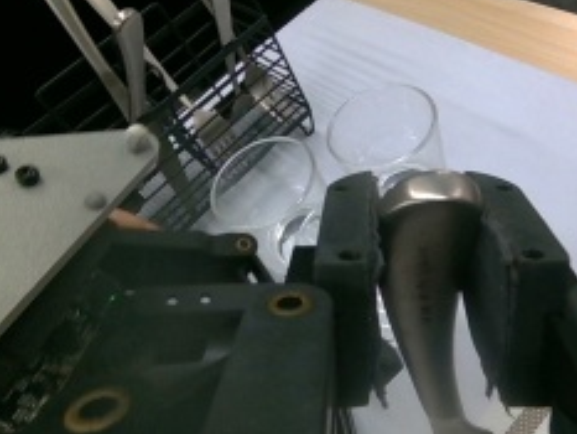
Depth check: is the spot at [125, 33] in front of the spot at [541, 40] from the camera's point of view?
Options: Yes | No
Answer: Yes
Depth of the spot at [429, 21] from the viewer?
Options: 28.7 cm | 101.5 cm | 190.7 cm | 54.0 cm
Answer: 54.0 cm
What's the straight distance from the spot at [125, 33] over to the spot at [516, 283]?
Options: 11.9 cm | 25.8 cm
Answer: 25.8 cm
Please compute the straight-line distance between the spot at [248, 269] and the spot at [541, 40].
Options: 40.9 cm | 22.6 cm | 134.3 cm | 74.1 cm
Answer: 40.9 cm
